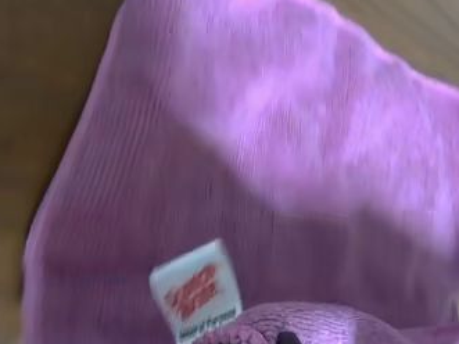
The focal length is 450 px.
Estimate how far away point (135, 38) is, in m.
0.167
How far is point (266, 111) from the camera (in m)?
0.208
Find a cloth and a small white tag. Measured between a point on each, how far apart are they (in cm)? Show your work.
Cloth: pixel (266, 139), depth ≈ 20.9 cm
Small white tag: pixel (193, 283), depth ≈ 17.7 cm
Gap in the image plane ≈ 6.7 cm
Depth gap = 20.9 - 17.7 = 3.2 cm
Distance = sqrt(gap in the image plane^2 + depth gap^2) = sqrt(6.7^2 + 3.2^2) = 7.4 cm
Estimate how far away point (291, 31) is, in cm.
21.9
